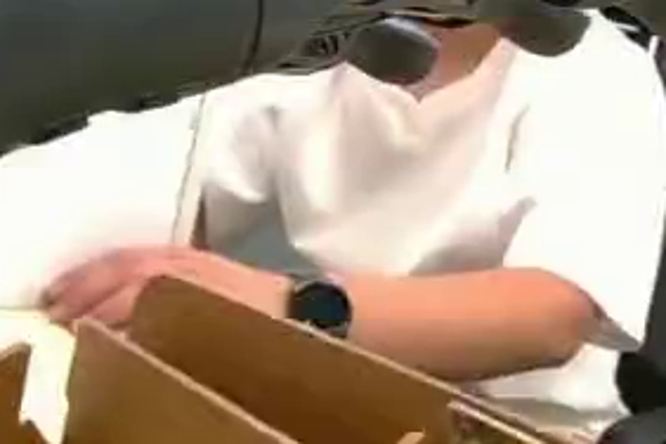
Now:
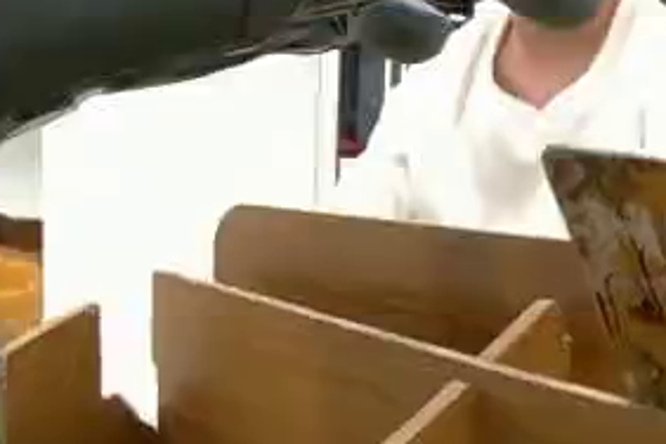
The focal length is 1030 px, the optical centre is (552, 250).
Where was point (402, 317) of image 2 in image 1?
[293, 407]
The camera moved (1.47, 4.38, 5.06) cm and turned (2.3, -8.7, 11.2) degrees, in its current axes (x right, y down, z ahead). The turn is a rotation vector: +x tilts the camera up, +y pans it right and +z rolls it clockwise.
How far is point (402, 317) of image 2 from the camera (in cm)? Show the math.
In image 1: (293, 407)
Lens distortion: small
With the camera's turn undone = (293, 407) rotated by (-2.3, 8.7, -11.2) degrees = (491, 477)
Shift in y = 477 - 317 = 160 px
Pixels from centre = 477 - 250 = 227 px
Depth = (focal length * move down - pixels from centre * move ahead) / shift = (1030 * 4.38 - 227 * 5.06) / 160 = (4511.4 - 1148.62) / 160 = 3362.78 / 160 = 21.0 cm
